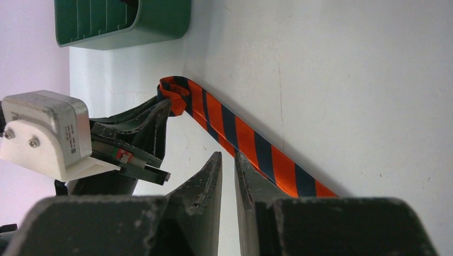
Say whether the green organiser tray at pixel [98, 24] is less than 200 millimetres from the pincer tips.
No.
